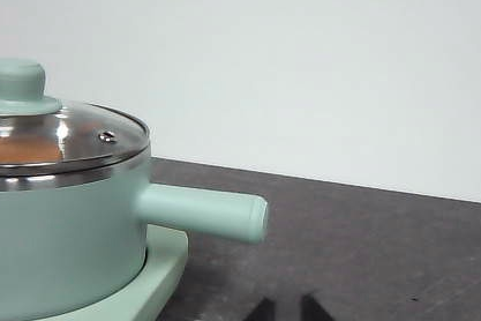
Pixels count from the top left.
**Question:** With the gripper opened to 46 mm, will the pot handle at (x=222, y=214) fit between the fingers? (yes/no)
**Answer:** Yes

